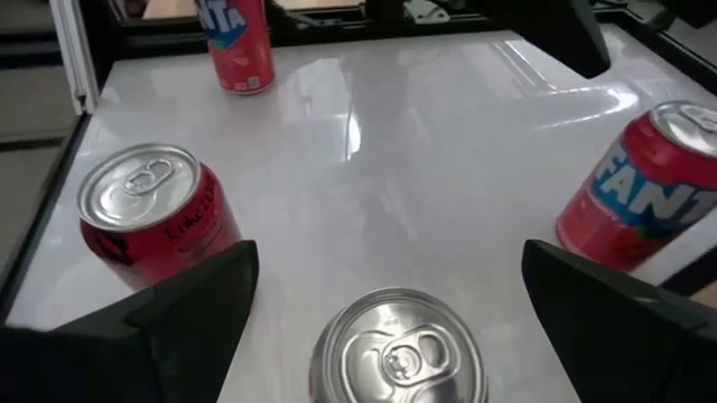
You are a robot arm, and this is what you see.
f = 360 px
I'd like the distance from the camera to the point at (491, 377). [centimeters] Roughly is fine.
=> Its depth is about 23 cm.
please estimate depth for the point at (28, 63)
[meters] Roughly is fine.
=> Depth: 0.45 m.
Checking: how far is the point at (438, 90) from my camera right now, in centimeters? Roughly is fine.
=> 43 cm from the camera.
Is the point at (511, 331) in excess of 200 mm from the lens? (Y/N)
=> Y
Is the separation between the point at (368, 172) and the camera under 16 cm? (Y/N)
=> N
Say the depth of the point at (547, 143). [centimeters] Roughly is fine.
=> I'd say 38 cm.
